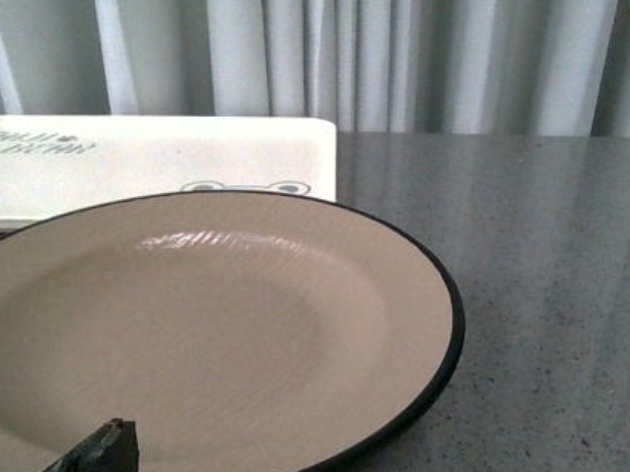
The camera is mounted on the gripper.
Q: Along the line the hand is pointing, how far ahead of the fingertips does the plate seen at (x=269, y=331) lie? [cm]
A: The plate seen at (x=269, y=331): 16.9 centimetres.
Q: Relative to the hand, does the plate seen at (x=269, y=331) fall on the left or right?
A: Left, I think.
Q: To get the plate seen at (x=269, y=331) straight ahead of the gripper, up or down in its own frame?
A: The gripper should go down.
